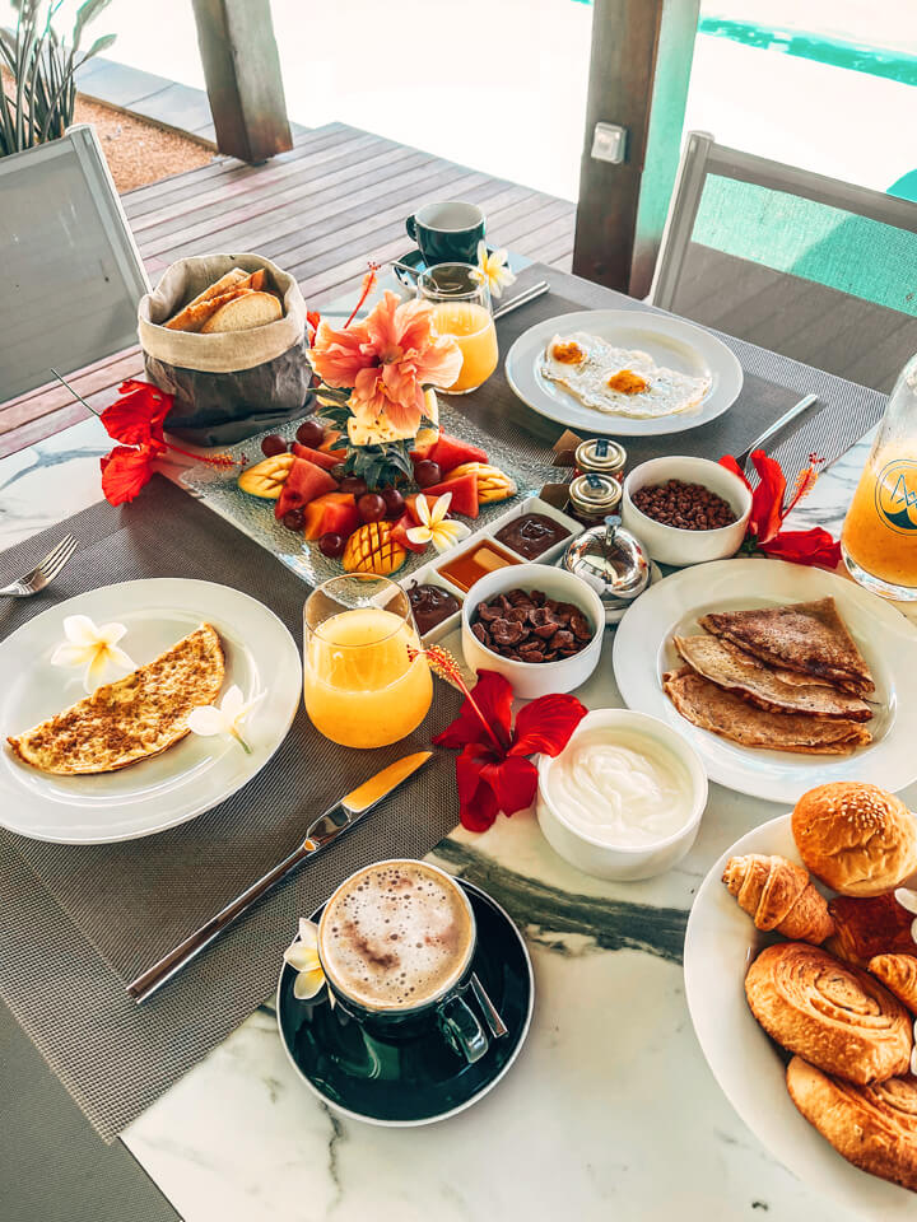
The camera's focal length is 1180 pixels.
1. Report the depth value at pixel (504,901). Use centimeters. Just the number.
76.0
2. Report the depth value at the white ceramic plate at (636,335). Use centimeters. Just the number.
119.0
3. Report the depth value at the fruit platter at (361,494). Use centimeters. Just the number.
97.2
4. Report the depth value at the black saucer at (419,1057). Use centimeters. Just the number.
69.2
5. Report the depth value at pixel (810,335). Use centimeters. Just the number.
135.1
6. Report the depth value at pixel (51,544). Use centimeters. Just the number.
99.4
